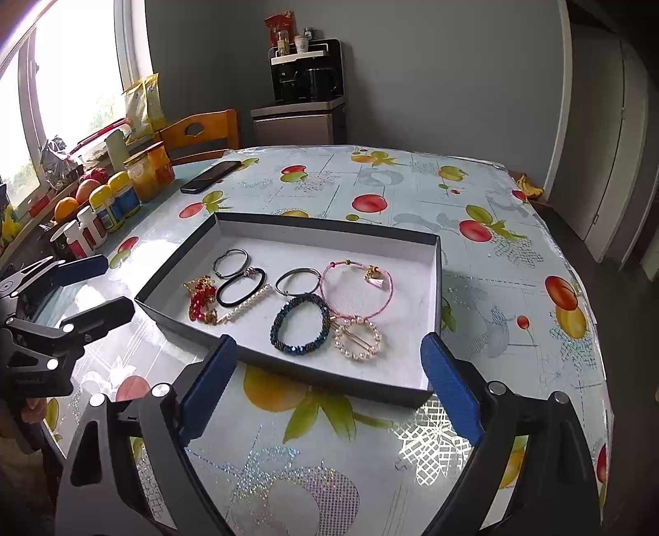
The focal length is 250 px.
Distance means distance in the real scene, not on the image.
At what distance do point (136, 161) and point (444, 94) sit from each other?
4.502 ft

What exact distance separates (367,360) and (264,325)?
4.00 inches

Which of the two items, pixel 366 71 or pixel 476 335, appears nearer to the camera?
pixel 476 335

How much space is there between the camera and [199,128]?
2.461ft

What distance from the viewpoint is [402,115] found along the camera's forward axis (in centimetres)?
114.3

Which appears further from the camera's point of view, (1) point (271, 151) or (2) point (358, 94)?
(2) point (358, 94)

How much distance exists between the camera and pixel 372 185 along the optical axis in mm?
429

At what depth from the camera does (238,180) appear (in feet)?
1.661

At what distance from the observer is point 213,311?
0.249m

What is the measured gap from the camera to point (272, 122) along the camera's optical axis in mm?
1021

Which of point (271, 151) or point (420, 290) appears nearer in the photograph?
point (420, 290)

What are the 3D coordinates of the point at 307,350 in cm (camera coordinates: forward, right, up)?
(20.7, -1.6, -6.7)

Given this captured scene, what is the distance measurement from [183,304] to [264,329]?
0.375 feet

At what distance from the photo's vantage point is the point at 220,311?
0.249 meters

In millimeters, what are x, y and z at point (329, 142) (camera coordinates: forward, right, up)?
(1056, 14, 583)

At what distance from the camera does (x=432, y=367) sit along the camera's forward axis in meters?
0.099

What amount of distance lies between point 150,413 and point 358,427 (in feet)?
0.495

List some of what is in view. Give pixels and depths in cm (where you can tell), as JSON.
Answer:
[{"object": "pink cord bracelet", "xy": [356, 290]}, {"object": "black phone", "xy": [211, 177], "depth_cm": 52.4}, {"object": "round pearl brooch", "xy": [357, 337], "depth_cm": 21.3}, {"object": "pearl clip", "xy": [237, 310], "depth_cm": 24.4}, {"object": "blue beaded bracelet", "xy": [300, 324]}, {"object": "black hair tie", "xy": [241, 286]}]
